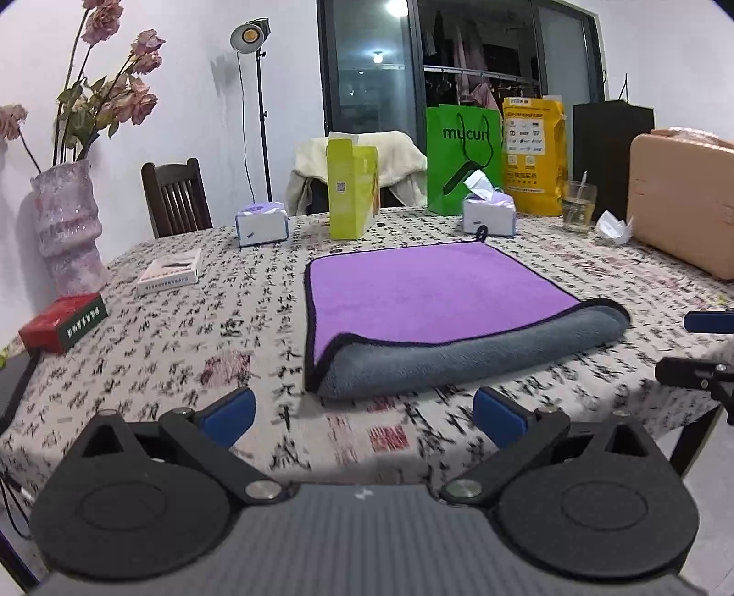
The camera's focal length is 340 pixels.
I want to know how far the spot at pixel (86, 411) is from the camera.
20.5 cm
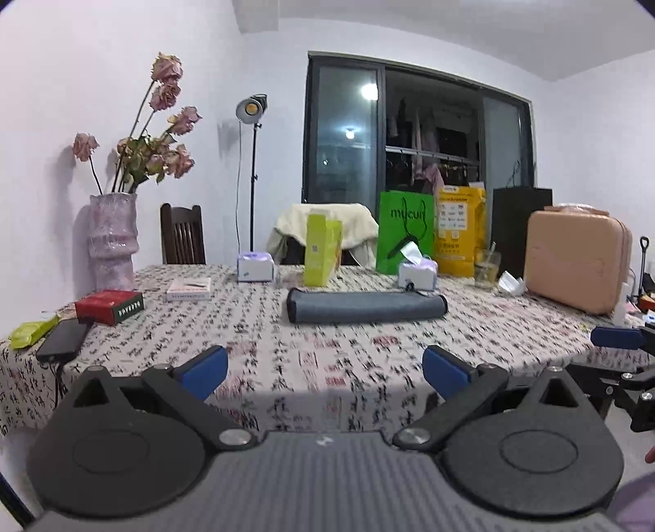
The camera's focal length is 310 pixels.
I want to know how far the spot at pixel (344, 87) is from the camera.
225.0 cm
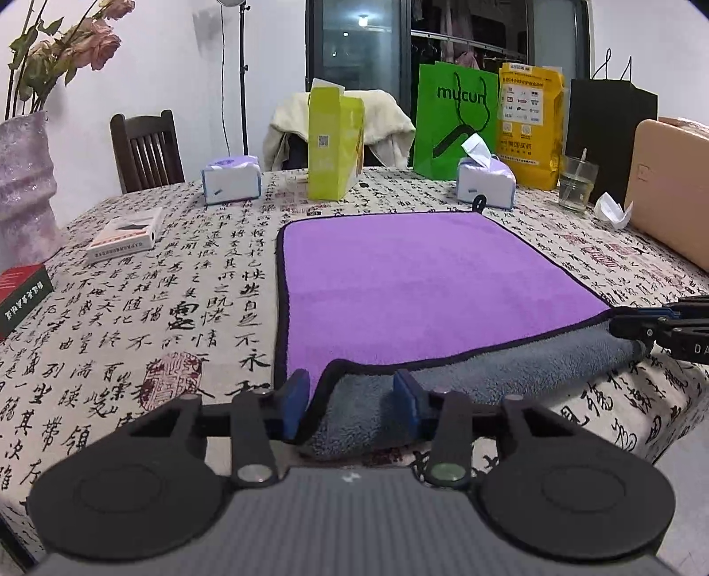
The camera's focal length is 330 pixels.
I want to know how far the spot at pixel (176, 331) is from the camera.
22.0 cm
